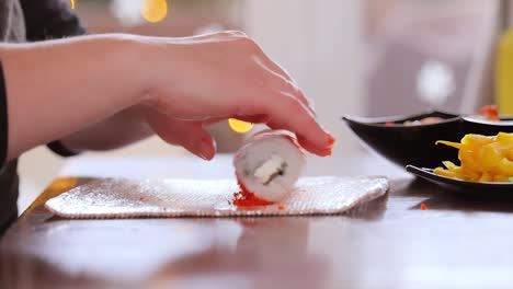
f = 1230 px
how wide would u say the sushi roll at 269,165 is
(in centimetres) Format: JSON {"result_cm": 5.5}
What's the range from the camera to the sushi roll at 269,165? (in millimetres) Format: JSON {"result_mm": 904}
